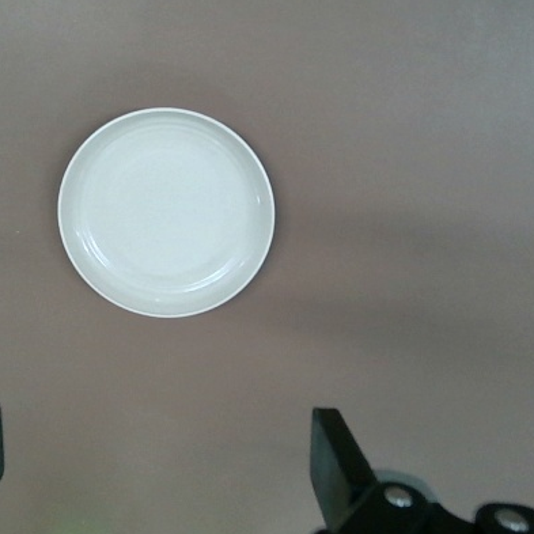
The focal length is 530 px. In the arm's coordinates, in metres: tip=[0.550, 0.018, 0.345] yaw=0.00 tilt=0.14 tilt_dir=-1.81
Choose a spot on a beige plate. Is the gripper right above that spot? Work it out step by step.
Beige plate: pixel (167, 209)
Where the gripper would land: (193, 199)
Offset right in the image ≈ -0.024 m
Offset up in the image ≈ -0.011 m
Image right, in the arm's axes = (cos(yaw), sin(yaw)) = (cos(0.00), sin(0.00)) = (1.000, 0.000)
Image up, in the arm's axes = (-sin(yaw), cos(yaw)) = (0.000, 1.000)
Move = offset right · image right + offset up · image up = -0.024 · (1.000, 0.000) + (-0.011) · (0.000, 1.000) = (-0.024, -0.011) m
New position = tip + move = (0.550, 0.018) + (-0.024, -0.011) = (0.526, 0.007) m
Distance to move = √((-0.024)² + (-0.011)²) = 0.026 m
Lined up (within 0.02 m)? 0.026 ≥ 0.02, so no
